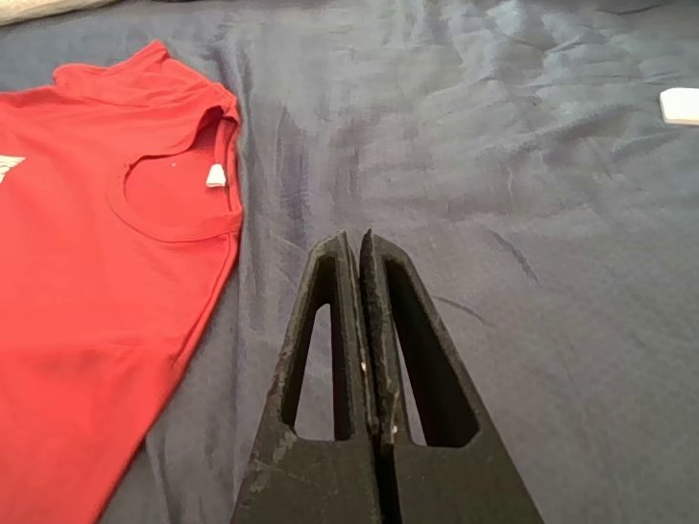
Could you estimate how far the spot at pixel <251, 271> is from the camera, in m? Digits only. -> 0.405
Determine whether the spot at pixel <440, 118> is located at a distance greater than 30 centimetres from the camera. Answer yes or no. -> Yes
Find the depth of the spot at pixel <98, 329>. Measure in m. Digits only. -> 0.362
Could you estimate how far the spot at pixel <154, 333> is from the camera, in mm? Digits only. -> 359
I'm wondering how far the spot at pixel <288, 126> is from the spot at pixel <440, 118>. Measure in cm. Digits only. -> 14.1
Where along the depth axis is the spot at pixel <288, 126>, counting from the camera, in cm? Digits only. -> 58.3
